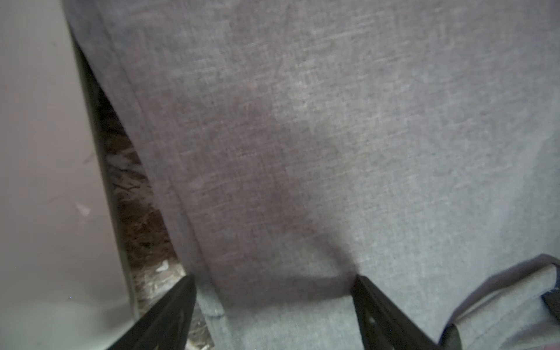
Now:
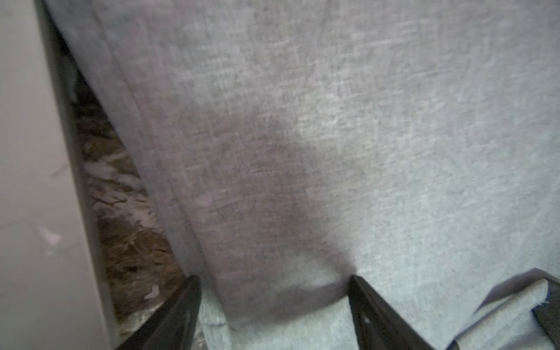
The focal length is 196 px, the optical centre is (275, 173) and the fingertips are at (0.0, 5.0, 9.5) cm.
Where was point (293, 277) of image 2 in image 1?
[283, 257]
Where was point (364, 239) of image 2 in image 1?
[353, 222]
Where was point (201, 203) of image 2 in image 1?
[194, 186]
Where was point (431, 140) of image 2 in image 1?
[402, 120]
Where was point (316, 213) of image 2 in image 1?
[297, 190]
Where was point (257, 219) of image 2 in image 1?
[245, 199]
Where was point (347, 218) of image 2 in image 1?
[330, 197]
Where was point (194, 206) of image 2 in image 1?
[188, 189]
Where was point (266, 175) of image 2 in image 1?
[249, 157]
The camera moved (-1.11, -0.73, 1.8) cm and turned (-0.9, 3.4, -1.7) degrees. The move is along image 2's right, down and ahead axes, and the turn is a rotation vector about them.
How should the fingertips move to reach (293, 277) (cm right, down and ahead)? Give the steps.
Match in image 1: (283, 257)
Lens distortion: small
Without the rotation = (283, 257) rotated by (0.9, -3.4, 1.7) degrees = (269, 253)
Parallax in x = 269 − 293 = -24 px
Pixels from centre = 269 − 275 = -6 px
Depth = (focal length × move right − pixels from centre × move ahead) ÷ parallax = (196 × (-1.11) − (-6) × 1.8) ÷ (-24) = (-217.56 − (-10.8)) ÷ (-24) = -206.76 ÷ (-24) = 8.6 cm
Right of the camera ≈ 0.8 cm
Down from the camera ≈ 4.3 cm
From the fingertips = (right, down, depth) − fingertips = (0.8, 4.3, 8.6) − (0.0, 5.0, 9.5) = (0.8, -0.7, -0.9) cm
If I closed now, would that point be between the fingertips? maybe
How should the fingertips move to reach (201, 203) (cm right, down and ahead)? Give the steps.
Match in image 1: (194, 186)
Lens distortion: small
Without the rotation = (194, 186) rotated by (0.9, -3.4, 1.7) degrees = (180, 181)
Parallax in y = 181 − 203 = -22 px
Pixels from centre = 181 − 173 = 8 px
Depth = (focal length × move down − pixels from centre × move ahead) ÷ parallax = (196 × (-0.73) − 8 × 1.8) ÷ (-22) = (-143.08 − 14.4) ÷ (-22) = -157.48 ÷ (-22) = 7.2 cm
Right of the camera = (x − centre x) × depth ÷ focal length = (201 − 275) × 7.2 ÷ 196 = -2.7 cm
Down from the camera = (y − centre y) × depth ÷ focal length = (203 − 173) × 7.2 ÷ 196 = 1.1 cm
From the fingertips = (right, down, depth) − fingertips = (-2.7, 1.1, 7.2) − (0.0, 5.0, 9.5) = (-2.7, -3.9, -2.3) cm
If I closed now, would that point be between the fingertips? no
